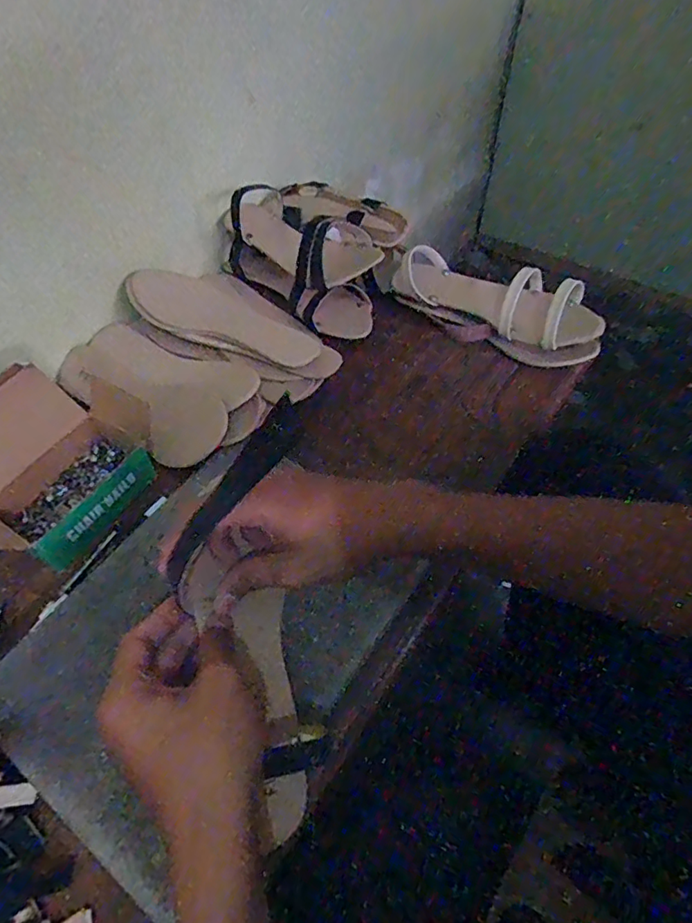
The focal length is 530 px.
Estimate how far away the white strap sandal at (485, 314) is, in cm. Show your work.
Opposite edges: (391, 278), (602, 336)
Real span ~ 24.1 cm
Span in the image = sqrt((602 - 391)**2 + (336 - 278)**2) = 219 px
Depth = focal length * real span / span in the image = 530 * 24.1 / 219 = 58.3 cm
